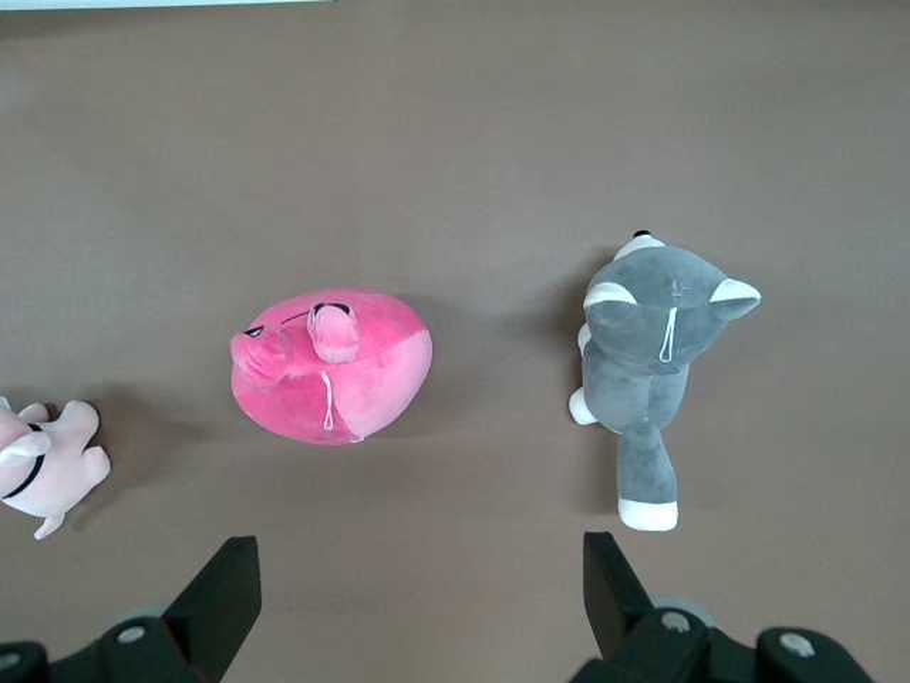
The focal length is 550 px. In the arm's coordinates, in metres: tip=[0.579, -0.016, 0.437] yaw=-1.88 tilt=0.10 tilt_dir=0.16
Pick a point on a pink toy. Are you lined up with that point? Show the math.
Pink toy: pixel (333, 362)
Spot straight below the gripper: (463, 387)
Offset right in the picture ~ -0.096 m
Offset up in the picture ~ 0.040 m
Picture right, in the arm's axes = (cos(yaw), sin(yaw)) = (cos(-1.88), sin(-1.88)) = (-0.304, -0.953)
Picture up, in the arm's axes = (-sin(yaw), cos(yaw)) = (0.953, -0.304)
Move = offset right * picture right + offset up * picture up = -0.096 * (-0.304, -0.953) + 0.040 * (0.953, -0.304) = (0.067, 0.079) m
Goal = tip + move = (0.579, -0.016) + (0.067, 0.079) = (0.646, 0.063) m
Length of the move = sqrt(0.067**2 + 0.079**2) = 0.104 m
Lined up (within 0.02 m)? 0.104 >= 0.02, so no
